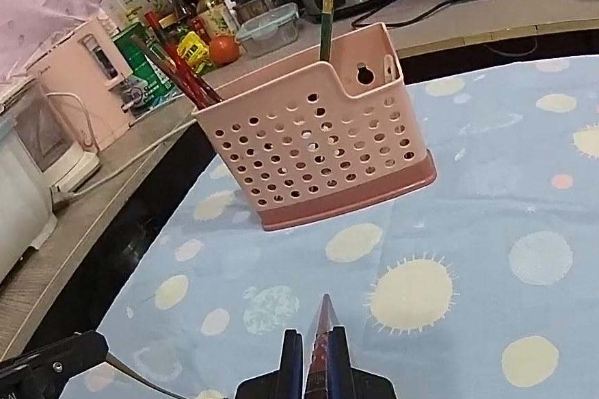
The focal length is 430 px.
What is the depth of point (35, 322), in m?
0.400
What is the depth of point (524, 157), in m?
0.348
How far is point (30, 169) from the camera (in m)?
0.501
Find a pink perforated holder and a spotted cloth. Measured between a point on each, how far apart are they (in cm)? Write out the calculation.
Pink perforated holder: at (314, 139), depth ≈ 35.9 cm
Spotted cloth: at (595, 290), depth ≈ 22.9 cm
Gap in the image plane ≈ 21.7 cm
Depth gap = 35.9 - 22.9 = 13.0 cm
Straight-line distance = √(gap in the image plane² + depth gap²) = √(21.7² + 13.0²) = 25.3 cm
